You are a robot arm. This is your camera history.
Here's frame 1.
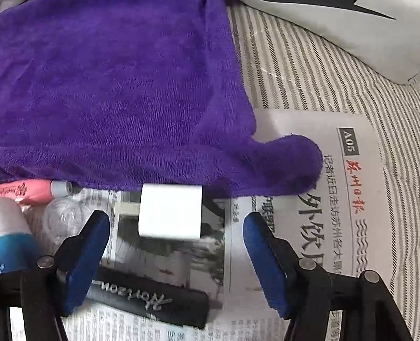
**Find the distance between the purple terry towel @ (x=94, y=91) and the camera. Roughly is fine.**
Somewhere near 154 mm.

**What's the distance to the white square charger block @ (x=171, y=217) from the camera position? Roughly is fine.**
Roughly 104 mm.

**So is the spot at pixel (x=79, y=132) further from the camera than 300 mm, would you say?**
No

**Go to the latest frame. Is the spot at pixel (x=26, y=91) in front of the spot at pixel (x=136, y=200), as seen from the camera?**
No

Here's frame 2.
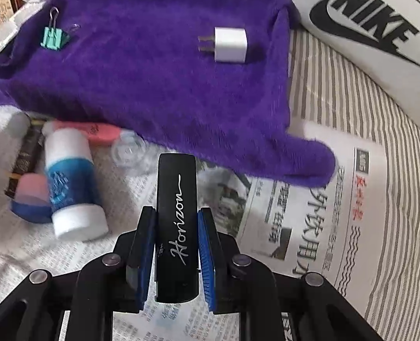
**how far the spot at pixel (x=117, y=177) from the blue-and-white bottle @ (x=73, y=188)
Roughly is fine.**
Roughly 42 mm in a straight line.

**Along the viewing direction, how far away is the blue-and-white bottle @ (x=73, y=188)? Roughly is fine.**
Somewhere near 128 mm.

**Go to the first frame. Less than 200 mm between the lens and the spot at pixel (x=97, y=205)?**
Yes

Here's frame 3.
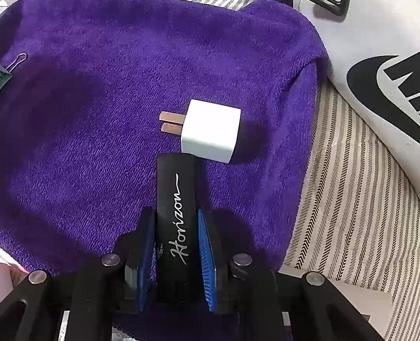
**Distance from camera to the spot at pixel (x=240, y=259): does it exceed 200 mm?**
No

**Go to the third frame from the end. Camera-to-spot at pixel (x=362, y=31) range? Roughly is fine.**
Roughly 161 mm.

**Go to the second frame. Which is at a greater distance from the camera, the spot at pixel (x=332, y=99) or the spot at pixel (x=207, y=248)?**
The spot at pixel (x=332, y=99) is further.

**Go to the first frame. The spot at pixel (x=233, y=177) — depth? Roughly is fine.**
109 mm or so.

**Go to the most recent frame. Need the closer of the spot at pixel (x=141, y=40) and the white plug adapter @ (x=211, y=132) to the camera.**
The white plug adapter @ (x=211, y=132), I think.

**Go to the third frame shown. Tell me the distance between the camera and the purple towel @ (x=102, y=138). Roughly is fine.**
Maybe 142 mm.

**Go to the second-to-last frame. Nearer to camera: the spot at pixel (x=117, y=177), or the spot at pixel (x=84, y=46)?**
The closer one is the spot at pixel (x=117, y=177).

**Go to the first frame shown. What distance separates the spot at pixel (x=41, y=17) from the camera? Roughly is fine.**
182 mm, roughly.

